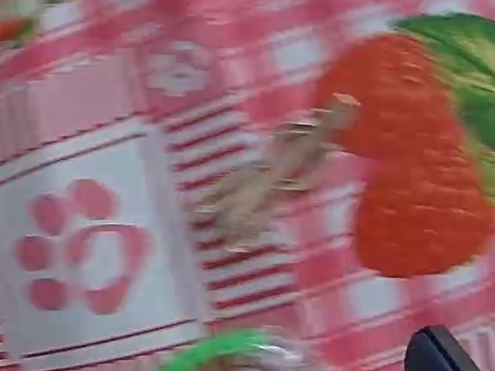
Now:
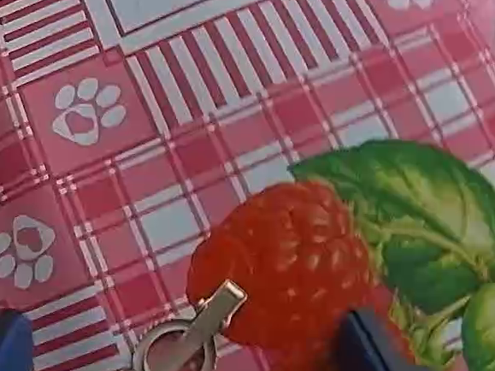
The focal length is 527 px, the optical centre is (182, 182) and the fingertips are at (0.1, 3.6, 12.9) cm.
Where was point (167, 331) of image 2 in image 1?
[292, 134]
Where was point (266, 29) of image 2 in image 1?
out of view
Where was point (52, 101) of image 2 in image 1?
out of view
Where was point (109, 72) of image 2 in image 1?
out of view
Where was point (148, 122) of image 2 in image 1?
out of view
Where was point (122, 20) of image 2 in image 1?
out of view
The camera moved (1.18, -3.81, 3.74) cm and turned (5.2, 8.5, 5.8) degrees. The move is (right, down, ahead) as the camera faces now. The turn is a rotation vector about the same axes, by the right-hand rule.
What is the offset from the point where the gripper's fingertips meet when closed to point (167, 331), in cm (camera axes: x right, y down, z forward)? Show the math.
Same point in image 1: (292, 134)
Lens distortion: small
Corrected for the turn = (292, 134) rotated by (-5.2, -8.5, -5.8) degrees = (209, 176)
Shift in y = 176 - 331 = -155 px
Pixels from centre = 176 - 182 = -6 px
Depth = (focal length * move down - pixels from centre * move ahead) / shift = (527 * (-3.81) - (-6) * 3.74) / (-155) = (-2007.87 - (-22.44)) / (-155) = -1985.43 / (-155) = 12.8 cm
Right of the camera = (x - centre x) * depth / focal length = (167 - 182) * 12.8 / 527 = -0.4 cm
Down from the camera = (y - centre y) * depth / focal length = (331 - 182) * 12.8 / 527 = 3.6 cm
Offset = (right, down, depth) - fingertips = (-0.4, 3.6, 12.8) - (0.1, 3.6, 12.9) = (-0.5, 0.0, -0.1) cm
Between the fingers? yes
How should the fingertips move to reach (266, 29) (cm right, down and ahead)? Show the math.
Same point in image 1: out of view, so can't triangulate
Estimated depth ≈ 13.7 cm
Right of the camera ≈ 2.3 cm
Down from the camera ≈ -4.1 cm
Offset = (right, down, depth) - fingertips = (2.3, -4.1, 13.7) - (0.1, 3.6, 12.9) = (2.2, -7.7, 0.8) cm
Between the fingers? no
